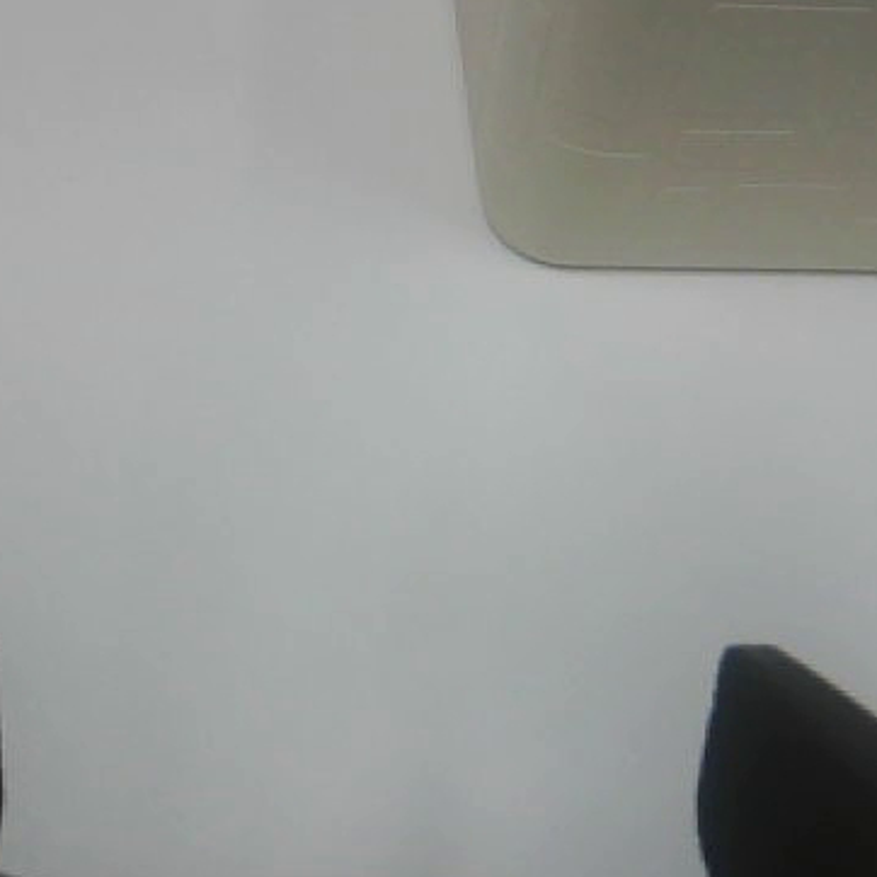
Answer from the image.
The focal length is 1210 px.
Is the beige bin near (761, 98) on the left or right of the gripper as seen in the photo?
With respect to the fingers, the beige bin near (761, 98) is located on the right.
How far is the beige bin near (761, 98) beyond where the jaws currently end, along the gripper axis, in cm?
Ignoring sideways offset, the beige bin near (761, 98) is ahead of the fingertips along the approach axis by 28.2 cm.
